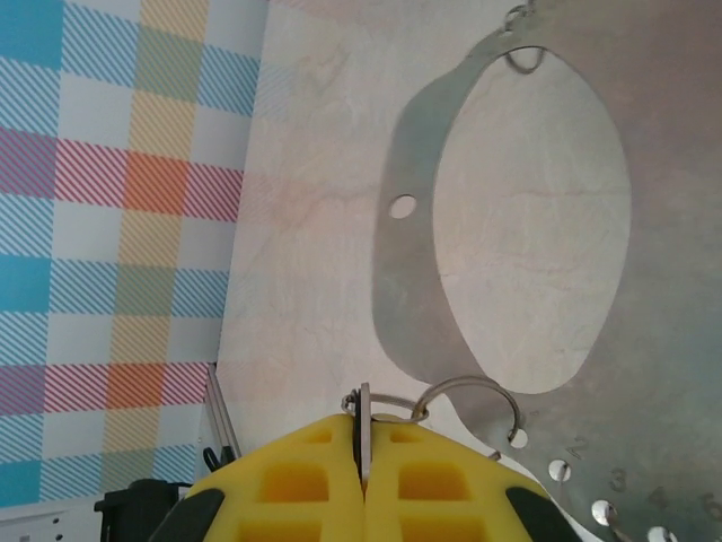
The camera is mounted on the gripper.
What's the z-distance of the point at (467, 262) from the camera?
A) 11 centimeters
B) 22 centimeters
Answer: B
Tell me by how much the point at (77, 89) is farther from the camera than the point at (555, 477).
A) 44 centimeters
B) 64 centimeters
C) 30 centimeters
Answer: A
So how far away from us is the point at (525, 401) in this picture?
A) 27 centimeters
B) 18 centimeters
Answer: B
Need the closer of the point at (476, 151) and the point at (561, 422) to the camera.
A) the point at (561, 422)
B) the point at (476, 151)
Answer: A
Is the point at (337, 220) more than 30 centimeters from where the picture was taken?
A) No
B) Yes
Answer: B
In the actual world, the point at (467, 262) is how far from the point at (555, 477)?
A) 10 centimeters
B) 5 centimeters
C) 1 centimeter
D) 2 centimeters
Answer: A
